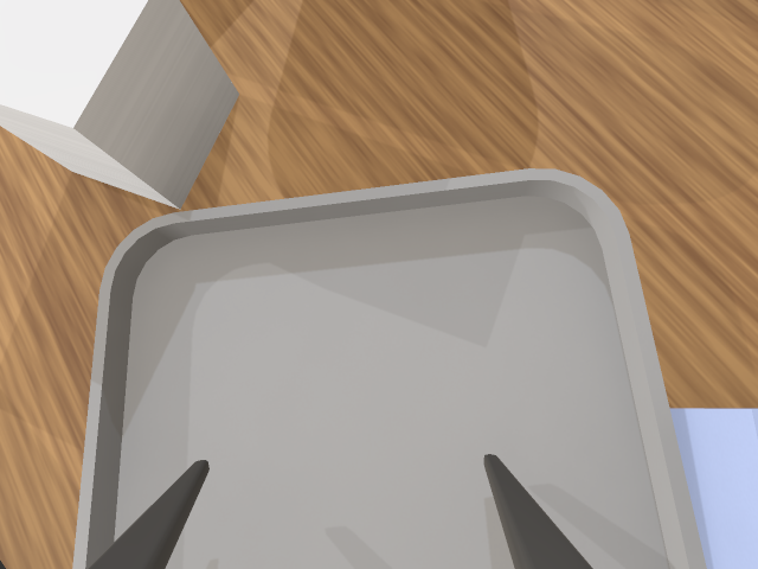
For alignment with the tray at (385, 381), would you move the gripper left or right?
right

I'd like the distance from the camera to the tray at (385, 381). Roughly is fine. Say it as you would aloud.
fourteen centimetres

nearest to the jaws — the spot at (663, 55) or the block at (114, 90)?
the block at (114, 90)

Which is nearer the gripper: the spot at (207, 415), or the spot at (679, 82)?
the spot at (207, 415)

